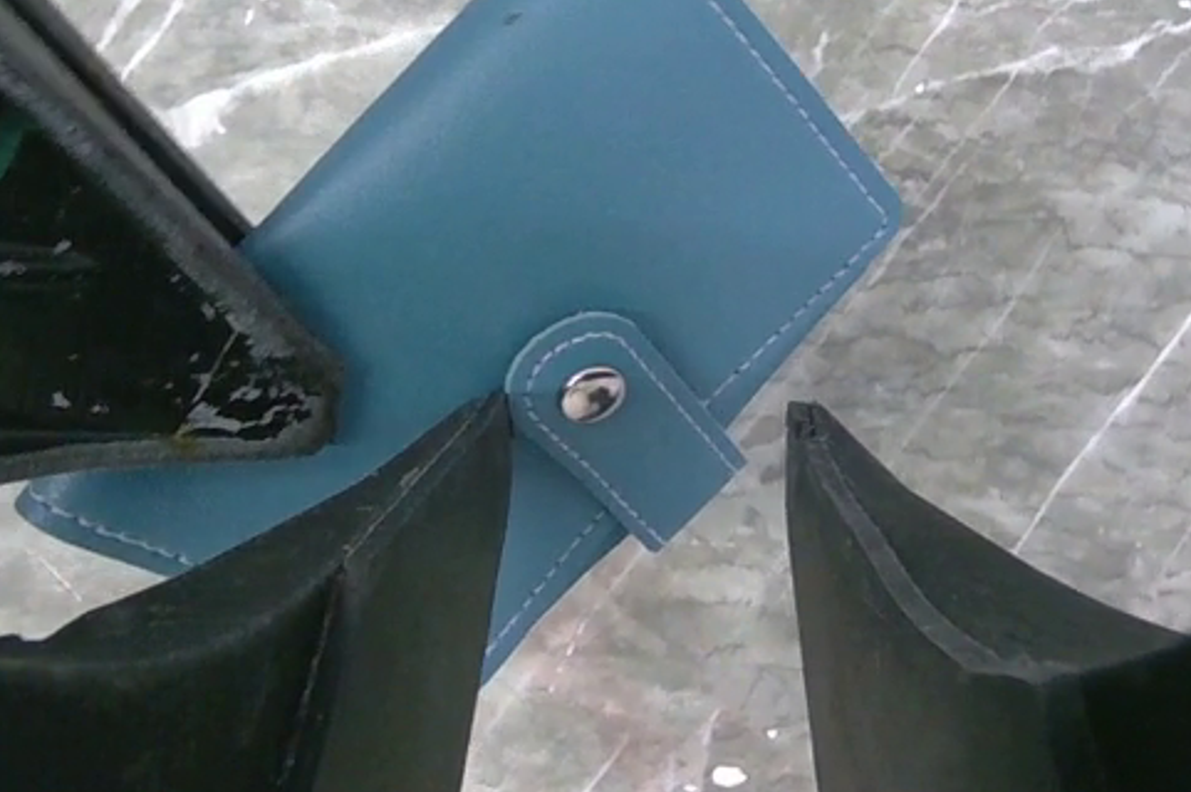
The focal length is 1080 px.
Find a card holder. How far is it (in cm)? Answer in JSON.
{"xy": [593, 219], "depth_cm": 14.2}
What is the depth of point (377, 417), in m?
0.140
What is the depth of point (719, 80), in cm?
14.2
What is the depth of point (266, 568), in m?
0.087
